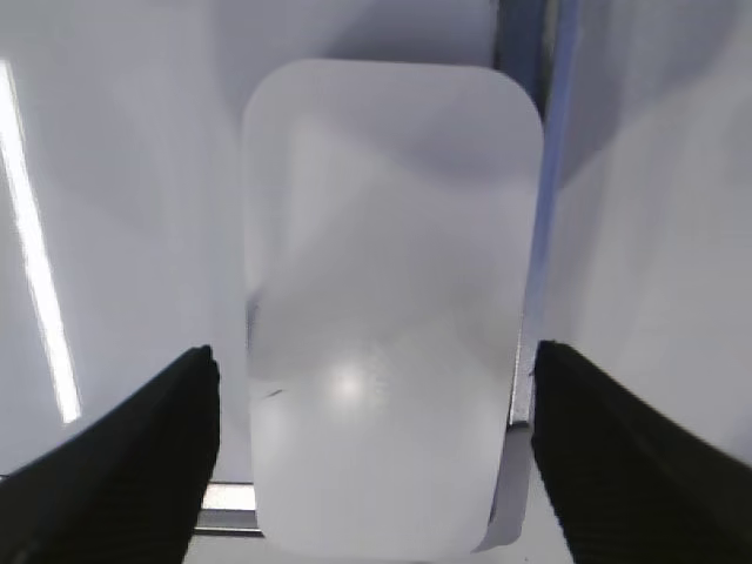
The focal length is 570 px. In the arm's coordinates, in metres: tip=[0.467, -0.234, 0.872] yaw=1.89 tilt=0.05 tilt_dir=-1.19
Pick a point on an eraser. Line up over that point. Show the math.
Eraser: pixel (387, 306)
Where the gripper would land: (374, 350)
Offset right in the image ≈ 0.003 m
Offset up in the image ≈ 0.011 m
Image right, in the arm's axes = (cos(yaw), sin(yaw)) = (cos(1.89), sin(1.89)) = (-0.314, 0.949)
Image up, in the arm's axes = (-sin(yaw), cos(yaw)) = (-0.949, -0.314)
Move = offset right × image right + offset up × image up = 0.003 × (-0.314, 0.949) + 0.011 × (-0.949, -0.314) = (-0.011, -0.001) m
New position = tip + move = (0.467, -0.234) + (-0.011, -0.001) = (0.456, -0.235) m
Distance to move = √((-0.011)² + (-0.001)²) = 0.011 m
Lined up already (within 0.02 m)? 0.011 < 0.02, so yes
